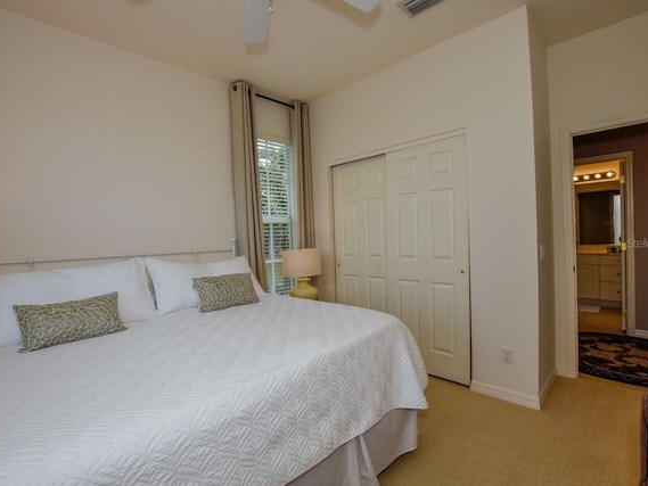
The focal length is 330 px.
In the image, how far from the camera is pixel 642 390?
2.50 meters

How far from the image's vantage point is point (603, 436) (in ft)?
6.48

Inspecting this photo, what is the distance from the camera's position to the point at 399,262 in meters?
3.04

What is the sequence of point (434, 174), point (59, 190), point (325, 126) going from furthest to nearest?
point (325, 126)
point (434, 174)
point (59, 190)

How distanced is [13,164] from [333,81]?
264cm

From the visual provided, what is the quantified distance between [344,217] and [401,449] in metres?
2.22

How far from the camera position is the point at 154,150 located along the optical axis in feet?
8.77

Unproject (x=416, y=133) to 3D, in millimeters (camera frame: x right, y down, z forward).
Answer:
(793, -944, 2852)

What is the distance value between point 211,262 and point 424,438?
2112 millimetres

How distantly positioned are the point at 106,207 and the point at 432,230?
257 centimetres

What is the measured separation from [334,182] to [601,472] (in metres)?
2.95

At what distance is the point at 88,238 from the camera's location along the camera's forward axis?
91.1 inches

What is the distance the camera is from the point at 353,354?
153 cm

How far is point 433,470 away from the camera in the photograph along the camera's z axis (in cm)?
173

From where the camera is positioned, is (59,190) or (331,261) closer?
(59,190)

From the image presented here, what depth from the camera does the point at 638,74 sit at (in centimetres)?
244

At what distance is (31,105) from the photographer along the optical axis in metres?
2.11

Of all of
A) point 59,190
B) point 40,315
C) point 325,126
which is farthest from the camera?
point 325,126

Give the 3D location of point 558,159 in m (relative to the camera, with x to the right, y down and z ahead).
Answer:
(1.93, -0.69, 2.76)

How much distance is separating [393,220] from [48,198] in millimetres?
2638

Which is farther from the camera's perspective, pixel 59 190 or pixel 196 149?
pixel 196 149

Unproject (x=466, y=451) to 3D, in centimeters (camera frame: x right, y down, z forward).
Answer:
(80, 117, 187)

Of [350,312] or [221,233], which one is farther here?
[221,233]
